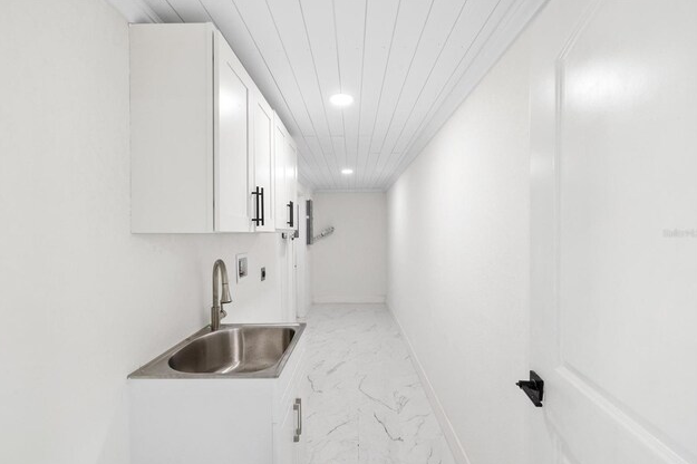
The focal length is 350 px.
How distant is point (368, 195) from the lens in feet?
21.9

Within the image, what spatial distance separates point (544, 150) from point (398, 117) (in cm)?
163

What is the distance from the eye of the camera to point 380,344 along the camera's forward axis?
4.32m

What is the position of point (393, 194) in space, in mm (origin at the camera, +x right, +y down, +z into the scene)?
(709, -596, 5590)

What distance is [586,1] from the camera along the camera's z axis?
0.81 metres

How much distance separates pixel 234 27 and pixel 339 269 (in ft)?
18.1

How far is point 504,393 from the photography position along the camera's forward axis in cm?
153

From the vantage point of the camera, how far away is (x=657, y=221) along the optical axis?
596 millimetres

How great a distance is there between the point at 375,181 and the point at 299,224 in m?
1.36

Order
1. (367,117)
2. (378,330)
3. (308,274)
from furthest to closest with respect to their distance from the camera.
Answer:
(308,274) > (378,330) > (367,117)

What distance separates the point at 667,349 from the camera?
0.57 m

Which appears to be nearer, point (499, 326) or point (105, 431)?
point (105, 431)

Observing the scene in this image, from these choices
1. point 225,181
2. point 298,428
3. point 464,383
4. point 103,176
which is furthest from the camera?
point 464,383

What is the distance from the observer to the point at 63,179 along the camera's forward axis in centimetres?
95

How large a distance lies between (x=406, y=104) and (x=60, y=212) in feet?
6.18

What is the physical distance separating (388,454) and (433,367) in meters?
0.88

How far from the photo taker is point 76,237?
3.27 feet

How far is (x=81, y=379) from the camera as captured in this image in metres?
1.01

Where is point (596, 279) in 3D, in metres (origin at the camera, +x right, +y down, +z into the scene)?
(0.53, 0.10, 0.76)

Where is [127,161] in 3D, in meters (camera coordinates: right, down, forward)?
(-0.78, -0.25, 1.22)

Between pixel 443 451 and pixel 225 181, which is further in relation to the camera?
pixel 443 451

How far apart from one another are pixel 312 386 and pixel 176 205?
2.40 meters

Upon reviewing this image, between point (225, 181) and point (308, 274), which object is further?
point (308, 274)
